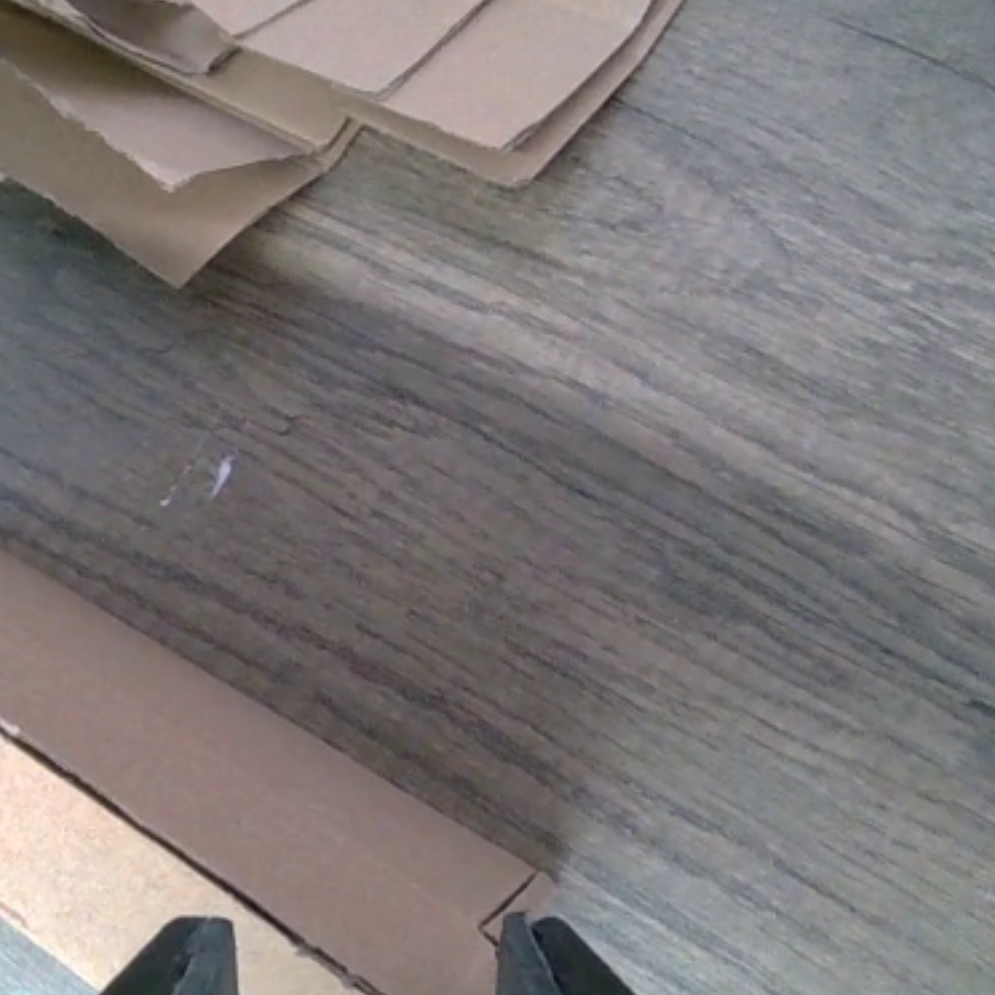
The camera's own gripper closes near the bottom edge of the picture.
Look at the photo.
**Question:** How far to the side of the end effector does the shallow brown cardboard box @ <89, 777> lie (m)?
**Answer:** left 0.033m

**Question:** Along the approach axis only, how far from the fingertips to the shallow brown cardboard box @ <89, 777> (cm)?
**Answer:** 3.2cm

